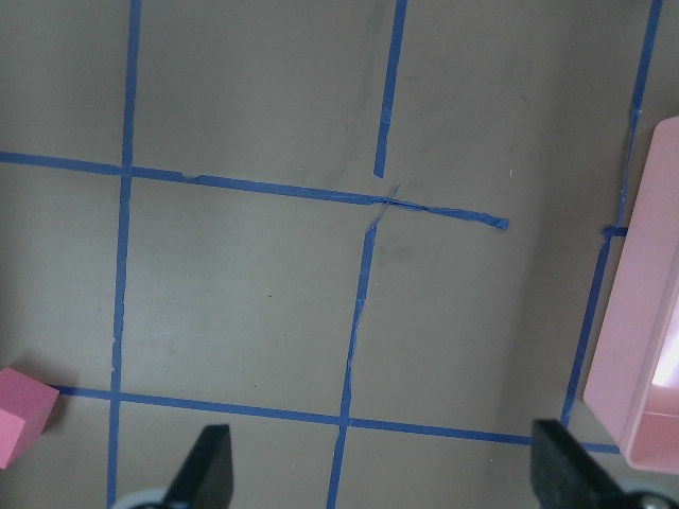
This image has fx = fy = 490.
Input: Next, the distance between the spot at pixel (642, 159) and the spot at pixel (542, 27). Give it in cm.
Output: Approximately 16.1 cm
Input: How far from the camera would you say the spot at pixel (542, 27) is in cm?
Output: Approximately 45.9 cm
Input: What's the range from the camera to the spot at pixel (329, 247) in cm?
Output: Approximately 49.2 cm
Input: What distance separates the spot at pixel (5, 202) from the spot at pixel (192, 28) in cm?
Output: Approximately 25.1 cm
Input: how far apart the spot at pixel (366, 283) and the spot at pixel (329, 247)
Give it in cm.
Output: Approximately 5.3 cm
